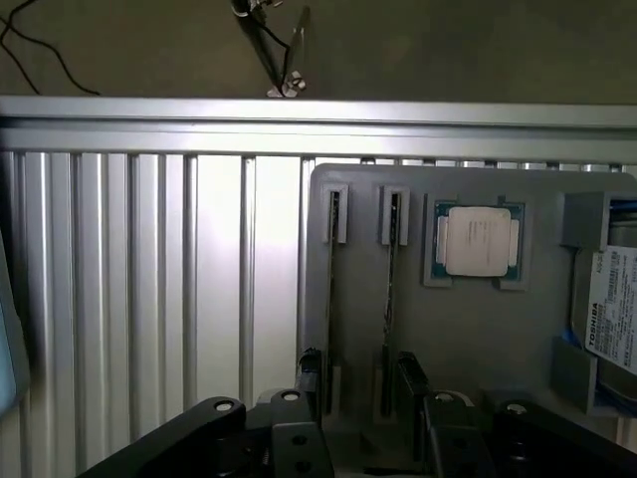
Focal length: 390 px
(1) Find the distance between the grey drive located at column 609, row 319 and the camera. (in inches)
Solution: 8.1 inches
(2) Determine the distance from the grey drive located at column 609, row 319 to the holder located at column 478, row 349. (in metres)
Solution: 0.075 metres
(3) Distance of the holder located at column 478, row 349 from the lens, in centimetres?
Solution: 25.3 centimetres
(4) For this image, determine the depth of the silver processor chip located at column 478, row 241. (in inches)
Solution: 9.3 inches
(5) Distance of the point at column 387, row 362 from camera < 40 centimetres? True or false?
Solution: true
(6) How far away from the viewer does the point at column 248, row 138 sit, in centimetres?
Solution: 26.0 centimetres
